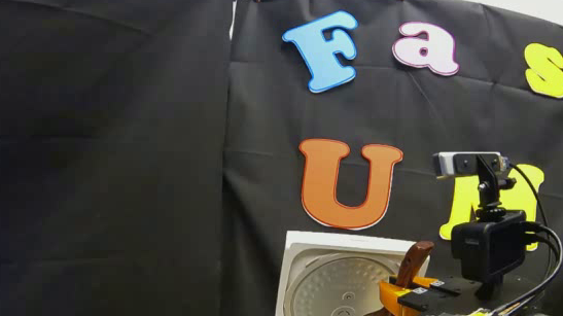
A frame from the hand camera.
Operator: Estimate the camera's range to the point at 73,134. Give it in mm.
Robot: 650 mm.
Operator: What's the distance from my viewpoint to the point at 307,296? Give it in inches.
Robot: 17.6 in.
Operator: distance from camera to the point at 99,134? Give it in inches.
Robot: 27.7 in.
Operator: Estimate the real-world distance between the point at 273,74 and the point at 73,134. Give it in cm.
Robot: 65.6 cm.
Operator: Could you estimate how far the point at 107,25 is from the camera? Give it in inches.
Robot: 28.1 in.
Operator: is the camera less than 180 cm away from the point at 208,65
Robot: Yes.
